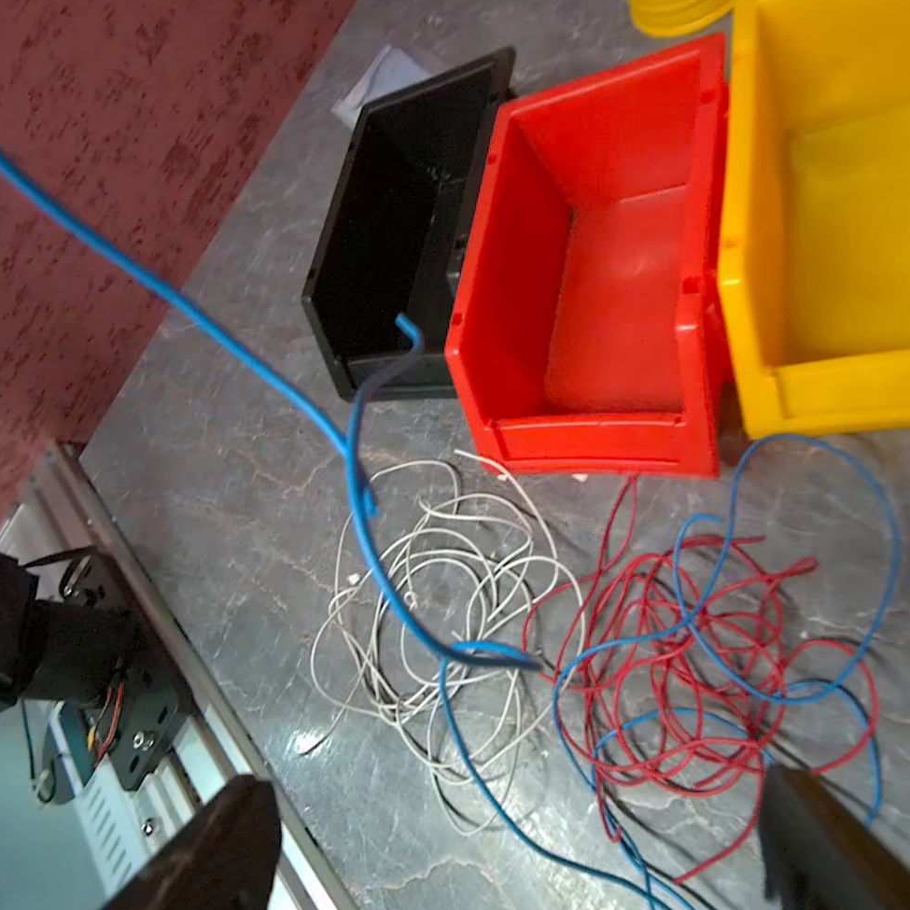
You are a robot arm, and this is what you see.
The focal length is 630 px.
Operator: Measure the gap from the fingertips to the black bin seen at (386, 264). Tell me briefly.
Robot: Approximately 383 mm.
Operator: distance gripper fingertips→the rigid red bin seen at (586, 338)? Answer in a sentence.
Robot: I'd put it at 288 mm.
